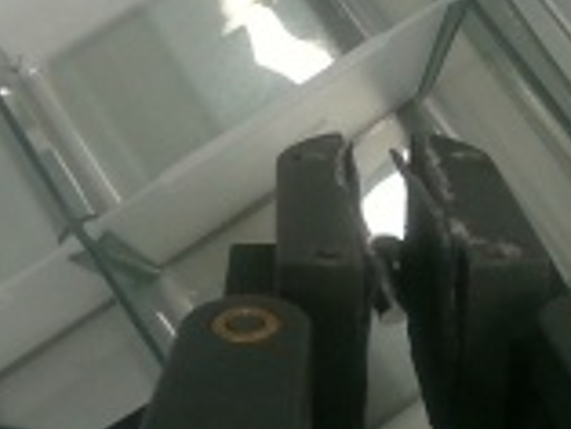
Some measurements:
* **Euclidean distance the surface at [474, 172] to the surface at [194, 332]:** 4 cm
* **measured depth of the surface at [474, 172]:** 10 cm
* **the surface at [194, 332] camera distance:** 7 cm
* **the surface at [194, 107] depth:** 15 cm
